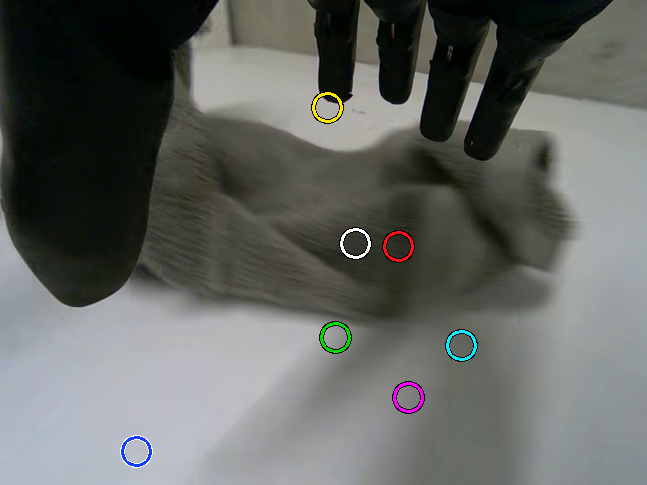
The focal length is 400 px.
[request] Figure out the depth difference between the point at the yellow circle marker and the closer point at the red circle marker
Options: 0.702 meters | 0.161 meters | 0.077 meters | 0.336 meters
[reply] 0.336 meters
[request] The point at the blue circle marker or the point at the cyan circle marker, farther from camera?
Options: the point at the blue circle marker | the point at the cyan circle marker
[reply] the point at the cyan circle marker
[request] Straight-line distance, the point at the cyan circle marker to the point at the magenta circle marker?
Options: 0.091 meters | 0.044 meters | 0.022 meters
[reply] 0.044 meters
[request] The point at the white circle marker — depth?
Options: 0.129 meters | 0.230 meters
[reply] 0.230 meters
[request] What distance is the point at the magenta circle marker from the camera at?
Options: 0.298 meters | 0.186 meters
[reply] 0.186 meters
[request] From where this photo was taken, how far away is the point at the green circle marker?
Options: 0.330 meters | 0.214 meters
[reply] 0.214 meters
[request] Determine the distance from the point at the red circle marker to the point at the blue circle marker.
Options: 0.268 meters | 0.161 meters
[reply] 0.161 meters
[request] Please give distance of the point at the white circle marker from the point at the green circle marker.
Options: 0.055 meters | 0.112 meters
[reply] 0.055 meters
